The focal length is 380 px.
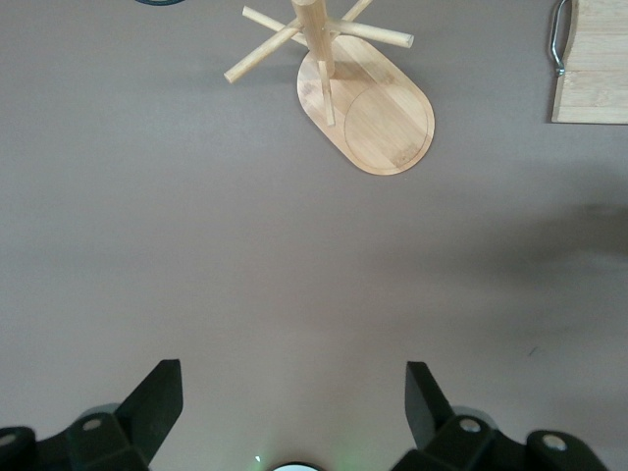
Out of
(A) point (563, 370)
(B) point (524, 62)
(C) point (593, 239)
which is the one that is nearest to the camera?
(B) point (524, 62)

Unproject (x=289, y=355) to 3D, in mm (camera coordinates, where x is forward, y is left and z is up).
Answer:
(649, 46, -198)

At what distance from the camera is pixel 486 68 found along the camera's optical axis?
52.9 cm

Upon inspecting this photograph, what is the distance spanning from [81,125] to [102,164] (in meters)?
0.065

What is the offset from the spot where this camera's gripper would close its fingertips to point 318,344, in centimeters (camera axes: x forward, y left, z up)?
(47.7, -1.2, -11.5)

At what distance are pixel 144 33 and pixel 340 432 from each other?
719 millimetres

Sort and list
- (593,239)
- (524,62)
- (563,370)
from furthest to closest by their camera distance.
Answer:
(563,370), (593,239), (524,62)

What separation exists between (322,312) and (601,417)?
1.641ft

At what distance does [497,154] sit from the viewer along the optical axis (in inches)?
21.79

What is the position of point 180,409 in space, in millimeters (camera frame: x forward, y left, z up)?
(156, 57, -70)

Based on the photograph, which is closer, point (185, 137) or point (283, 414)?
point (185, 137)

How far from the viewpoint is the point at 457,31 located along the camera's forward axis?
52.2cm

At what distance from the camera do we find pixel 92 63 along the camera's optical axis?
56.5cm

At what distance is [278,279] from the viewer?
2.034 ft

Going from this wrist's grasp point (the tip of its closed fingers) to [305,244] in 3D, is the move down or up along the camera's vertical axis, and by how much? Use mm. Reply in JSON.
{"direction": "up", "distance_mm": 54}

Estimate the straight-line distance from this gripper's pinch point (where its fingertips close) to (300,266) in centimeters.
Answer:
44.9

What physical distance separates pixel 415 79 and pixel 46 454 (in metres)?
0.564

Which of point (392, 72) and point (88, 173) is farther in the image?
point (88, 173)

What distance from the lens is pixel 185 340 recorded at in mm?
657

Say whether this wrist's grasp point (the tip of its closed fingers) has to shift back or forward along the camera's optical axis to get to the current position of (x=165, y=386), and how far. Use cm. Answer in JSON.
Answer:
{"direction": "back", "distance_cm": 2.6}

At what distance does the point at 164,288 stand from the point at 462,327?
0.497 metres

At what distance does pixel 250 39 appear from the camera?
21.36 inches

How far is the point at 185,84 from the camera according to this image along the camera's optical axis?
22.14 inches

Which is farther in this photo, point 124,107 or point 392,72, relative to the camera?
point 124,107

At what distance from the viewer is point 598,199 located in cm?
55.8

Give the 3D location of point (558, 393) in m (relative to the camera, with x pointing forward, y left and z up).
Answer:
(0.630, -0.404, -0.258)

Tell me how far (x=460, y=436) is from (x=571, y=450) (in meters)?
0.026
